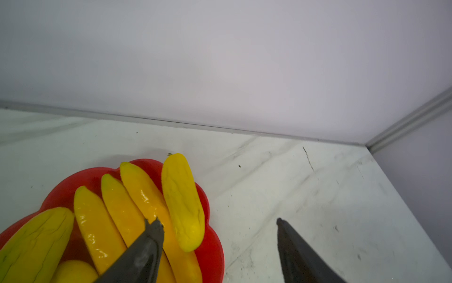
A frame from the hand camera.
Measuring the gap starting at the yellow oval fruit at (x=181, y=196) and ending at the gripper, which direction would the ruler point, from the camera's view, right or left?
right
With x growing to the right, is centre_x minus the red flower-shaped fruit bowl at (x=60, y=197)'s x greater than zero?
yes
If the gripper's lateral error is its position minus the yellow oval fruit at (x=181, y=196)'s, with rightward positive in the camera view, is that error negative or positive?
positive
